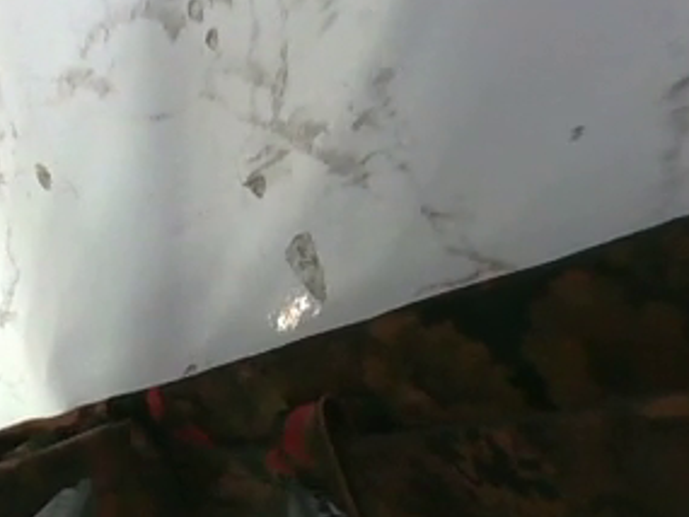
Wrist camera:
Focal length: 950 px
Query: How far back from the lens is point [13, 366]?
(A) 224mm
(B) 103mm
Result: A
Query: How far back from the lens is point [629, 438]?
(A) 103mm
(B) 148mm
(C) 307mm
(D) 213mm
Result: A
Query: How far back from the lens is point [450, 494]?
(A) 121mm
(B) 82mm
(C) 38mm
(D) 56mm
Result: A
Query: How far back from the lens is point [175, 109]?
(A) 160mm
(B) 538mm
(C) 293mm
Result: A
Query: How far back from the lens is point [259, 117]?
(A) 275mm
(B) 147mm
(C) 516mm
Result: B
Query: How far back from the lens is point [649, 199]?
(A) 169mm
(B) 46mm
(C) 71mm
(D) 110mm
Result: D
